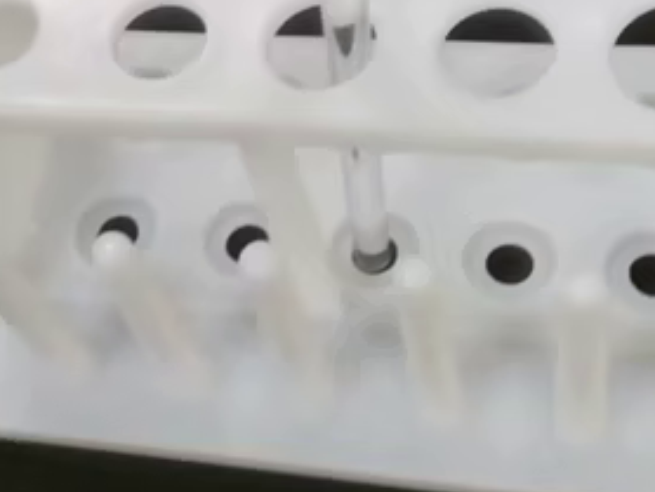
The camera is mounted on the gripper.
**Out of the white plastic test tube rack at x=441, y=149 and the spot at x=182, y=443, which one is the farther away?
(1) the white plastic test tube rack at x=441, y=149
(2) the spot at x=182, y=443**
(2) the spot at x=182, y=443

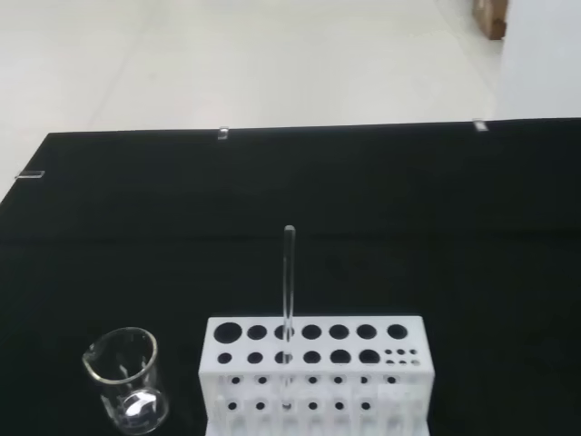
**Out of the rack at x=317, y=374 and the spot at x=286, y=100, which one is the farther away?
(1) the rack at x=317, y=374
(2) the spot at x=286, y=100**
(2) the spot at x=286, y=100

